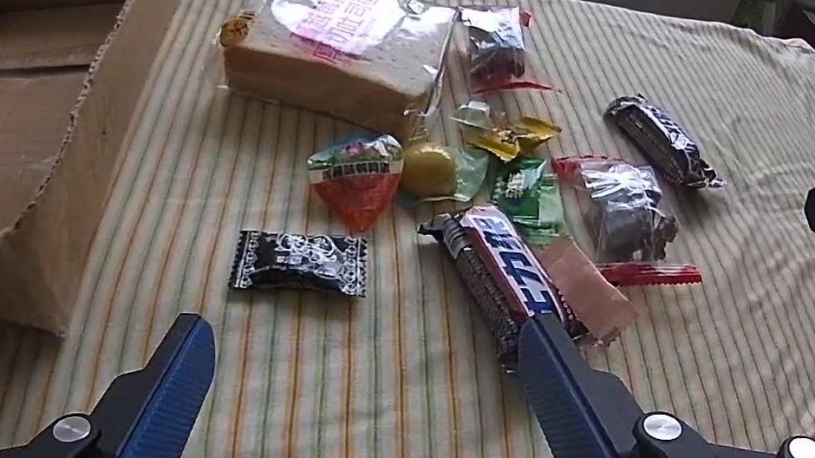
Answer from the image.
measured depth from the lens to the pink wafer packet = 19.8 cm.
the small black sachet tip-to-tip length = 5.2 cm.
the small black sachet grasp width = 2.2 cm.
